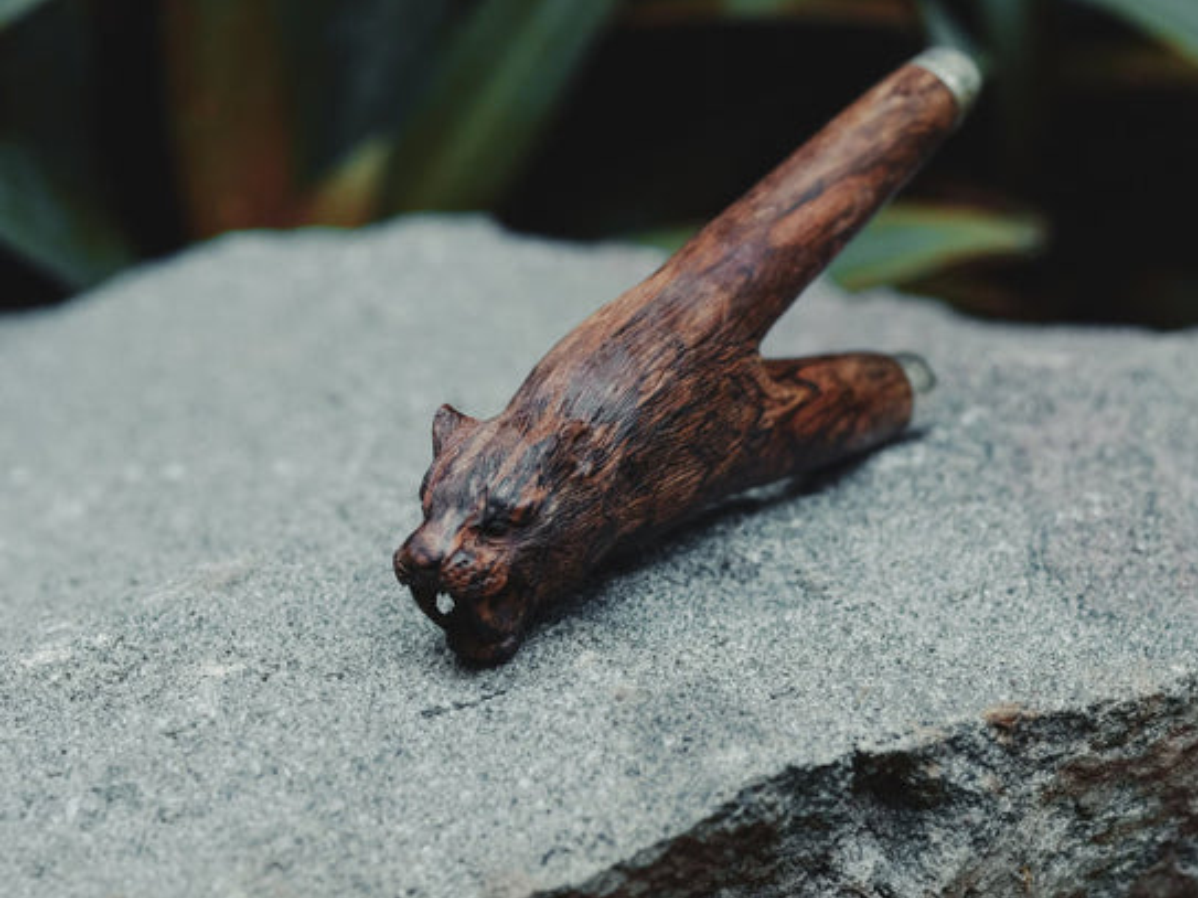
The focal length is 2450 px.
The range from the camera to the wooden kuripe pipe is twelve inches.
